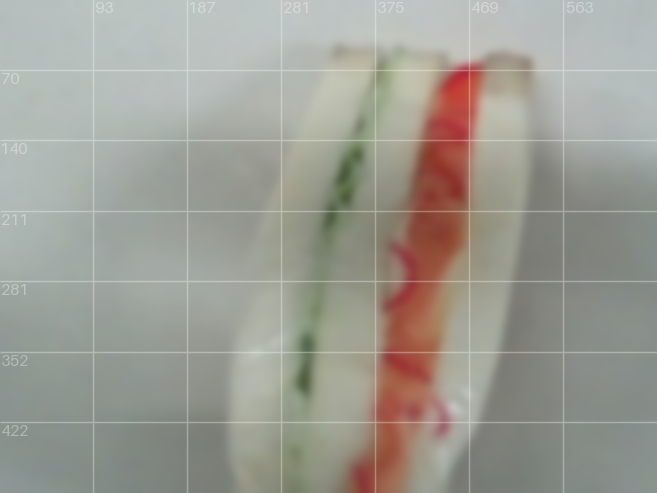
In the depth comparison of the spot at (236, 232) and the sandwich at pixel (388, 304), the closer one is the sandwich at pixel (388, 304).
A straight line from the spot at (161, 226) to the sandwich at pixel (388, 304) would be nine centimetres long.
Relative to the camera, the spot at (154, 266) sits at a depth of twenty-two centimetres.
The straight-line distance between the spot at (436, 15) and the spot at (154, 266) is ten centimetres.
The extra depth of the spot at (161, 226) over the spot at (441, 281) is seven centimetres.
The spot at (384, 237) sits sixteen centimetres from the camera.
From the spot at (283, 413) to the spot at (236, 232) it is eight centimetres.
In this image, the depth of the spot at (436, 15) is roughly twenty centimetres.
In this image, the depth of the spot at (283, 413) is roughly fifteen centimetres.
